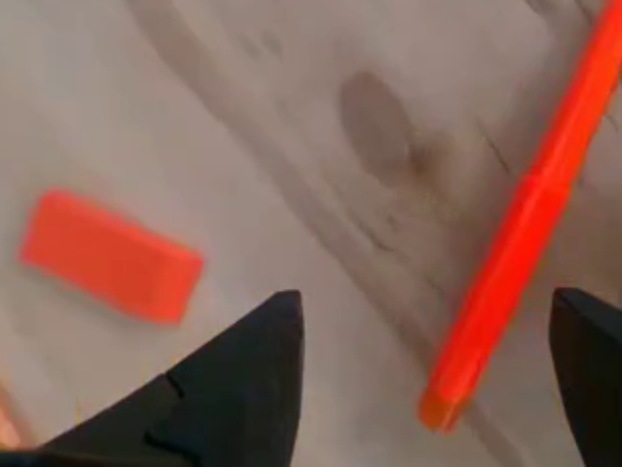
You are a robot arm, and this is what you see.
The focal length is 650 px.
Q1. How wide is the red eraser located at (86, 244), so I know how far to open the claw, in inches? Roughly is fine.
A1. ~1 in

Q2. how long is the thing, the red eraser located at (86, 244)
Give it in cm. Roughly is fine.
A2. ~5 cm

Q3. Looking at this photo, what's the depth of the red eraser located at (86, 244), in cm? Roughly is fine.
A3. ~17 cm

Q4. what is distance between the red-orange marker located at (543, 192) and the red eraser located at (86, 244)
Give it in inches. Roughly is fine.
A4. ~5 in

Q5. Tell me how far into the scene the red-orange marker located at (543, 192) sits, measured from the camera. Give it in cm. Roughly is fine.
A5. ~15 cm

